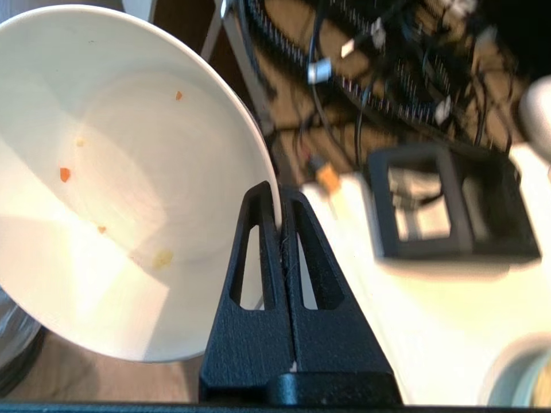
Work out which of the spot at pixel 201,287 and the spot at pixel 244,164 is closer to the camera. That's the spot at pixel 244,164.
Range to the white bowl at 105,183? It's roughly 0.170 m from the lens.
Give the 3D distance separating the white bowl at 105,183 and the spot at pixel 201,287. Somewhere around 0.067 m.
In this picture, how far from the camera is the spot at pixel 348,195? Looks like 0.309 m.
